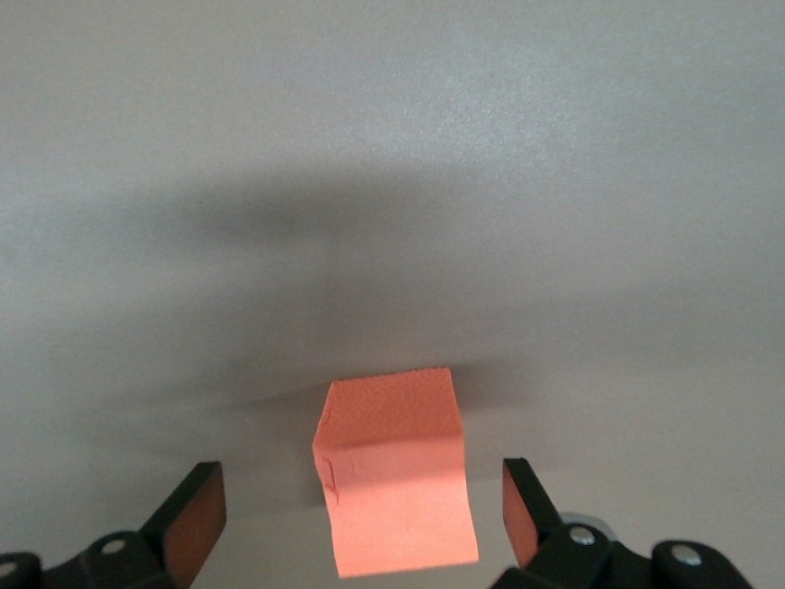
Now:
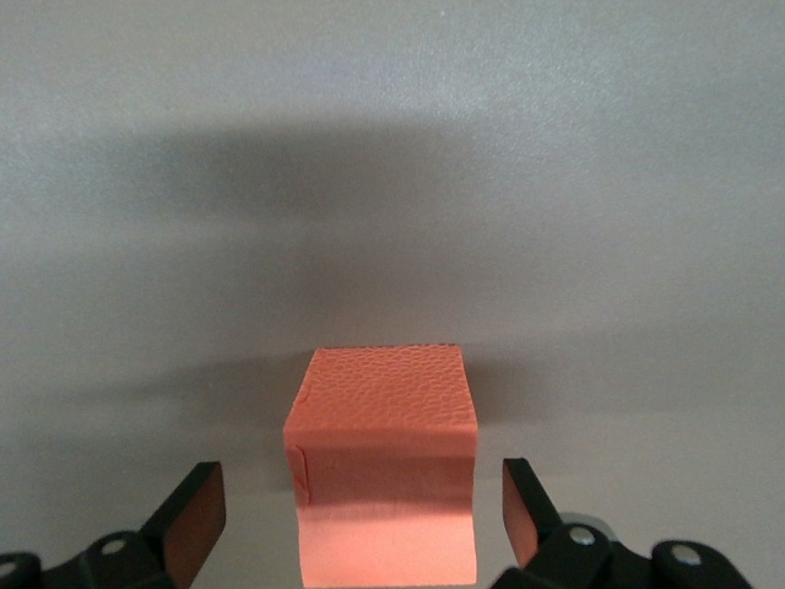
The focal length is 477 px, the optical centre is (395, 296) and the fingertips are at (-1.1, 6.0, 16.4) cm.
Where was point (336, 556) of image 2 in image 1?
[363, 547]
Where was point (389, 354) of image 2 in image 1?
[391, 379]
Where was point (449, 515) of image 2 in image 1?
[450, 503]
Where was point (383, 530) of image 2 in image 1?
[398, 522]
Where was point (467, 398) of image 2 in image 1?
[455, 408]
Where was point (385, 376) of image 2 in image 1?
[389, 397]
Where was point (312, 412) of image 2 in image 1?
[333, 431]
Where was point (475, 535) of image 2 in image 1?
[473, 520]
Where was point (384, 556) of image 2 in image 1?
[401, 544]
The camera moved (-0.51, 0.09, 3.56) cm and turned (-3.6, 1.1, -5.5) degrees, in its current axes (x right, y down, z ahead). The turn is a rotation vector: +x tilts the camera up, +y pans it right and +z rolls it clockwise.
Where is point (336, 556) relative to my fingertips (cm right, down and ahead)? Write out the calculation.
Same point in image 1: (363, 547)
Lens distortion: small
Corrected for the turn = (363, 547) rotated by (3.6, -1.1, 5.5) degrees = (333, 506)
Parallax in y = 506 - 556 = -50 px
Pixels from centre = 506 - 296 = 210 px
Depth = (focal length * move down - pixels from centre * move ahead) / parallax = (477 * 0.09 - 210 * 3.56) / (-50) = (42.93 - 747.6) / (-50) = -704.67 / (-50) = 14.1 cm
Right of the camera = (x - centre x) * depth / focal length = (336 - 395) * 14.1 / 477 = -1.7 cm
Down from the camera = (y - centre y) * depth / focal length = (556 - 296) * 14.1 / 477 = 7.7 cm
Offset = (right, down, depth) - fingertips = (-1.7, 7.7, 14.1) - (-1.1, 6.0, 16.4) = (-0.6, 1.7, -2.3) cm
Would closing now pinch that exact spot? maybe
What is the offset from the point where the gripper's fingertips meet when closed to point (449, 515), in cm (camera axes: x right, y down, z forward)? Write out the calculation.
Same point in image 1: (450, 503)
Lens distortion: small
Corrected for the turn = (450, 503) rotated by (3.6, -1.1, 5.5) degrees = (421, 472)
Parallax in y = 472 - 515 = -43 px
Pixels from centre = 472 - 296 = 176 px
Depth = (focal length * move down - pixels from centre * move ahead) / parallax = (477 * 0.09 - 176 * 3.56) / (-43) = (42.93 - 626.56) / (-43) = -583.63 / (-43) = 13.6 cm
Right of the camera = (x - centre x) * depth / focal length = (449 - 395) * 13.6 / 477 = 1.5 cm
Down from the camera = (y - centre y) * depth / focal length = (515 - 296) * 13.6 / 477 = 6.2 cm
Offset = (right, down, depth) - fingertips = (1.5, 6.2, 13.6) - (-1.1, 6.0, 16.4) = (2.6, 0.2, -2.8) cm
Would closing now pinch that exact spot? maybe
